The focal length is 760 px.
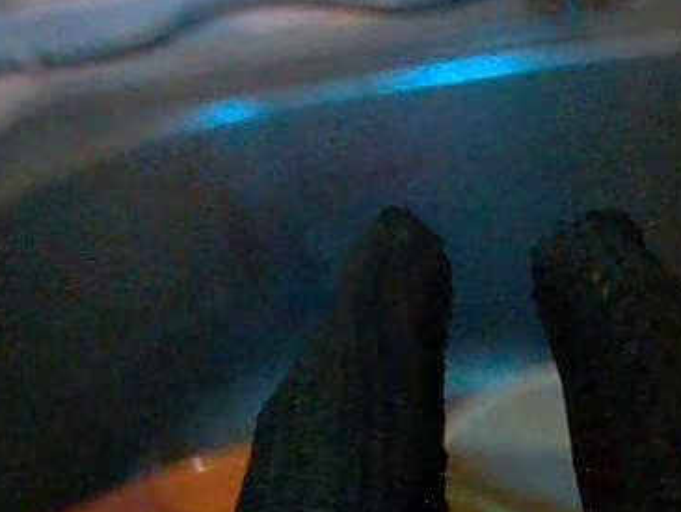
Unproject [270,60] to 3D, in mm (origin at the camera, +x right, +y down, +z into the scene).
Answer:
(-33, -95, 363)

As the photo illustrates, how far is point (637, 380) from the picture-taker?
0.068 meters

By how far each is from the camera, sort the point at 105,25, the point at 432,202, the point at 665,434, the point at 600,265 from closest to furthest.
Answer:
the point at 665,434 → the point at 600,265 → the point at 432,202 → the point at 105,25

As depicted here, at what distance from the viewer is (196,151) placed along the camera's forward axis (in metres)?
0.345

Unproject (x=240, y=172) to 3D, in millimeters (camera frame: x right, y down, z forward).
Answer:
(-44, -39, 348)

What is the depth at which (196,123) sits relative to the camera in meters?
0.344

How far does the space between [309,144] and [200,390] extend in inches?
5.12

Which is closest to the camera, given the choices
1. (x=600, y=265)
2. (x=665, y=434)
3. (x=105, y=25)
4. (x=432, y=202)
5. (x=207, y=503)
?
(x=665, y=434)

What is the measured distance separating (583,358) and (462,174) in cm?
25.7

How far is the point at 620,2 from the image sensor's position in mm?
307

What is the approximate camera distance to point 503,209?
1.091 feet

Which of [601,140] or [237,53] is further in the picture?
[237,53]

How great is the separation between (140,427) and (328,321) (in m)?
0.300

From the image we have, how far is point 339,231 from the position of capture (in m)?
0.356

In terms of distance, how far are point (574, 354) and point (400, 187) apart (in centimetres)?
26.2

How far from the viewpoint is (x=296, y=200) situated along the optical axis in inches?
13.87

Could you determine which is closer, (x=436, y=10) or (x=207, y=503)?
(x=207, y=503)

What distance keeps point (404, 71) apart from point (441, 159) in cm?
4.2

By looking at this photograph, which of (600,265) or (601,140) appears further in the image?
(601,140)

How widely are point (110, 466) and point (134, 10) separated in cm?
24.1

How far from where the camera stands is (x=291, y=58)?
359 mm

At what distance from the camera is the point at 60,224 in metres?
0.331

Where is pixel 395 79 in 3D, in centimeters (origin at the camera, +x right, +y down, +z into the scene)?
(2.4, -7.6, 31.8)
